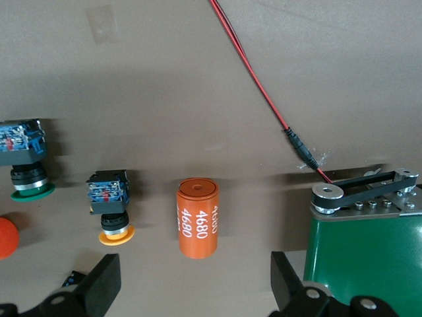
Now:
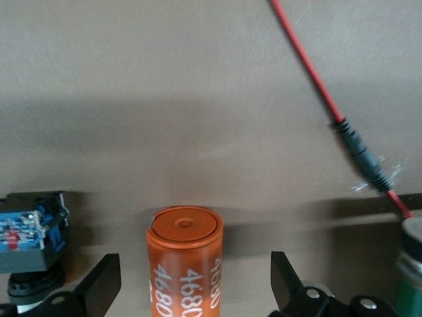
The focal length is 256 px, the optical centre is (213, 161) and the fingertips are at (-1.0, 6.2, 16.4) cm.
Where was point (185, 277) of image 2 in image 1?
[198, 215]
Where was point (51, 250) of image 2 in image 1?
[124, 202]
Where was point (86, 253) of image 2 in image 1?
[138, 205]
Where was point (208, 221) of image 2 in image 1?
[210, 186]
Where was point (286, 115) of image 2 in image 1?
[255, 125]
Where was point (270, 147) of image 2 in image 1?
[246, 143]
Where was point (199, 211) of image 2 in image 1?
[205, 180]
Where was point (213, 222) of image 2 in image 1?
[213, 186]
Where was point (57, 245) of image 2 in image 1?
[126, 200]
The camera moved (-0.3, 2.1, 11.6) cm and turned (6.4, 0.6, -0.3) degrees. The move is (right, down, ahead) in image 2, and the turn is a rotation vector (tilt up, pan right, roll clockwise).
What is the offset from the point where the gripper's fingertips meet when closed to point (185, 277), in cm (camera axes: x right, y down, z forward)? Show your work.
In image 1: (198, 215)
Lens distortion: small
Without the rotation = (198, 215) rotated by (-6.4, -0.6, 0.3) degrees = (194, 246)
Shift in y = 246 − 277 = -31 px
Pixels from centre = 246 − 161 = 85 px
Depth = (focal length × move down − pixels from centre × move ahead) ÷ shift = (256 × 2.1 − 85 × 11.6) ÷ (-31) = (537.6 − 986) ÷ (-31) = -448.4 ÷ (-31) = 14.5 cm
Right of the camera = (x − centre x) × depth ÷ focal length = (185 − 213) × 14.5 ÷ 256 = -1.6 cm
Down from the camera = (y − centre y) × depth ÷ focal length = (277 − 161) × 14.5 ÷ 256 = 6.6 cm
From the fingertips = (right, down, depth) − fingertips = (-1.6, 6.6, 14.5) − (-1.0, 6.2, 16.4) = (-0.6, 0.4, -1.9) cm
If I closed now, would that point be between the fingertips? yes
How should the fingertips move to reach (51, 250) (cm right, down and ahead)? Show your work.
In image 1: (124, 202)
Lens distortion: small
Without the rotation = (124, 202) rotated by (-6.4, -0.6, 0.3) degrees = (118, 232)
Shift in x = 118 − 51 = 67 px
Pixels from centre = 118 − 213 = -95 px
Depth = (focal length × move right − pixels from centre × move ahead) ÷ shift = (256 × (-0.3) − (-95) × 11.6) ÷ 67 = (-76.8 − (-1102)) ÷ 67 = 1025.2 ÷ 67 = 15.3 cm
Right of the camera = (x − centre x) × depth ÷ focal length = (51 − 213) × 15.3 ÷ 256 = -9.7 cm
Down from the camera = (y − centre y) × depth ÷ focal length = (250 − 161) × 15.3 ÷ 256 = 5.3 cm
From the fingertips = (right, down, depth) − fingertips = (-9.7, 5.3, 15.3) − (-1.0, 6.2, 16.4) = (-8.7, -0.9, -1.1) cm
If I closed now, would that point be between the fingertips? no
